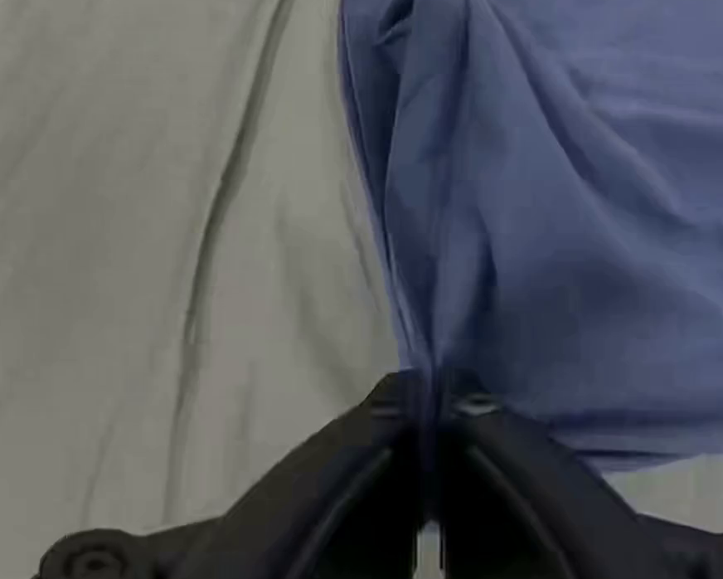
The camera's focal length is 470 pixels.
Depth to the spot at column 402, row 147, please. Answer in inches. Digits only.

6.6

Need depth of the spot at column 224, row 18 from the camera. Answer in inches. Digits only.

7.7

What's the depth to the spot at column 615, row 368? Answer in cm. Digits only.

14.7

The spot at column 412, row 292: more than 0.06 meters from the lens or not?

Yep.

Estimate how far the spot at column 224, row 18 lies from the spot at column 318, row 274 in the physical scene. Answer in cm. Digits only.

13.8

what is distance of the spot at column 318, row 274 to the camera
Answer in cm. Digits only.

16.3

